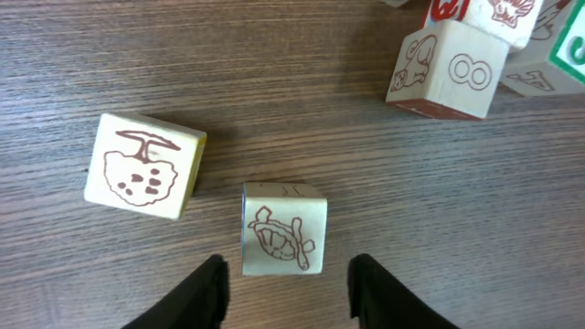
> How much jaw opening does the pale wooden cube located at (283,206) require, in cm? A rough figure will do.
3cm
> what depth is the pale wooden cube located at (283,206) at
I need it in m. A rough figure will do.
0.11m
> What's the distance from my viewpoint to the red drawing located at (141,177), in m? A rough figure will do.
0.10m
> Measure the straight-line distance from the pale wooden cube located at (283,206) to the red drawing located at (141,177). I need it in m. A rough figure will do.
0.05m
